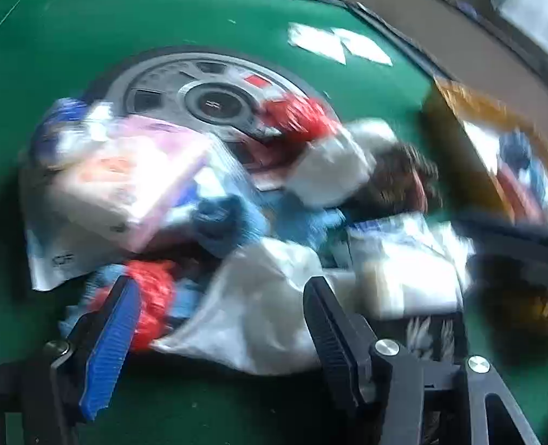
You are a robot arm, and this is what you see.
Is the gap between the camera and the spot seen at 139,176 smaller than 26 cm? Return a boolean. true
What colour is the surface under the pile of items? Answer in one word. Green
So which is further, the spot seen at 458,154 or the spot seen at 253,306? the spot seen at 458,154
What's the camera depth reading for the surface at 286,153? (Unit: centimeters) 24.6 cm
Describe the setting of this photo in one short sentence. A jumbled pile of small, crumpled items lies on a flat surface, with the gripper close to it.
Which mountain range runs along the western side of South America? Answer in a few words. The Andes
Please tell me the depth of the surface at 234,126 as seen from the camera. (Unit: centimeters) 25.6 cm
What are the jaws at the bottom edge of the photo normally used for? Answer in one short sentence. They are used to grasp and pick up objects.
